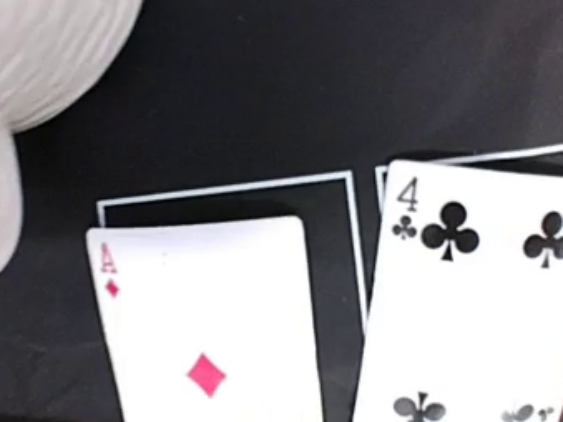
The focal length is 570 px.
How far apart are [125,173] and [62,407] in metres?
0.083

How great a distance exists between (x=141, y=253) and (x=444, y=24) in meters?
0.100

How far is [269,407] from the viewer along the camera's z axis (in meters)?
0.157

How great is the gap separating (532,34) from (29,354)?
176mm

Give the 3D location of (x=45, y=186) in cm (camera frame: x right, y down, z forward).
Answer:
(-6.8, -0.6, 15.5)

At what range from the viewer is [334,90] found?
0.139m

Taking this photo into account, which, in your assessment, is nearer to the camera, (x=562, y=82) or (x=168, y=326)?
(x=562, y=82)

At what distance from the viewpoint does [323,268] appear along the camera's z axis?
0.149 meters

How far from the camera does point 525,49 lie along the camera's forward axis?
0.430 ft

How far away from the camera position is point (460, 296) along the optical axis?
0.473ft

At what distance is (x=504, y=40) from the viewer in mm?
131

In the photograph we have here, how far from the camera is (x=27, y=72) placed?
0.111m

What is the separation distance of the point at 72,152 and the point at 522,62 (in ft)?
0.406

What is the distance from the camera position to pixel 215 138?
0.146 m

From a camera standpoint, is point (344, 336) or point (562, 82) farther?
point (344, 336)

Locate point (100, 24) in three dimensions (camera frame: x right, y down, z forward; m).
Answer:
(-0.043, -0.044, 0.124)

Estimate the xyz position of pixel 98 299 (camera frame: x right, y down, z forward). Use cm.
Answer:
(-5.3, 2.6, 15.8)

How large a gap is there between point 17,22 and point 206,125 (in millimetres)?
60

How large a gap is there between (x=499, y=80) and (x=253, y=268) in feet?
0.262

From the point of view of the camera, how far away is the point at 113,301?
15.6cm
